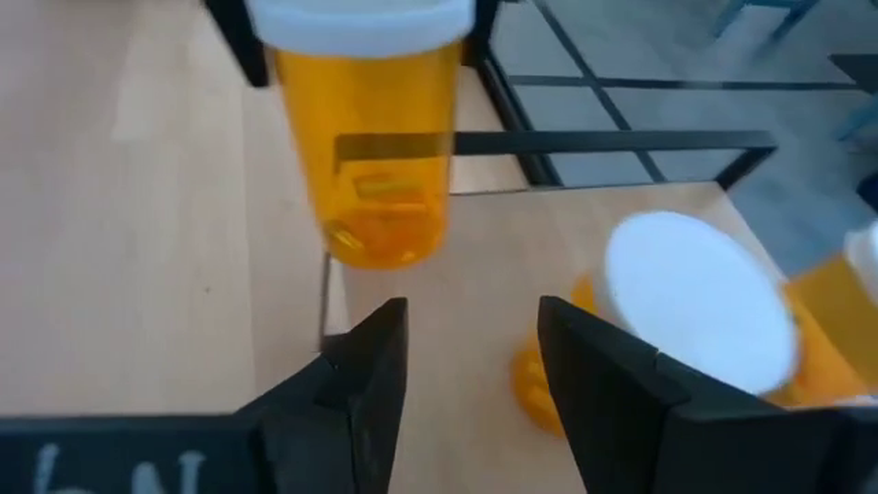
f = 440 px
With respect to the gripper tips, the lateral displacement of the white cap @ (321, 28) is 3.3 centimeters left.
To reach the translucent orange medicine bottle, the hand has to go left.
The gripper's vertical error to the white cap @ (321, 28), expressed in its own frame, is 6.5 centimeters up.
